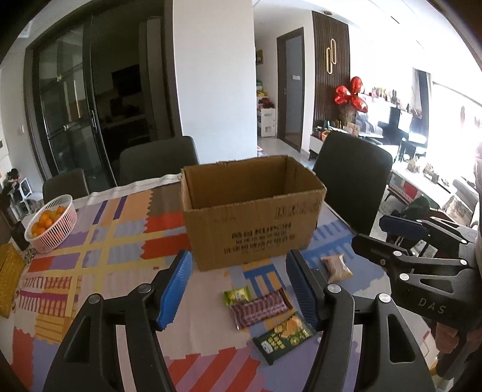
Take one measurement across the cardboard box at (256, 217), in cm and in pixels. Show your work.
True span ≈ 20.4 cm
Edges: (248, 159), (263, 260)
Span in pixels = sqrt((263 - 248)^2 + (260 - 159)^2) = 102 px
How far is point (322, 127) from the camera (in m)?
2.166
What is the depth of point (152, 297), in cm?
7.3
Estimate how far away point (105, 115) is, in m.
2.520
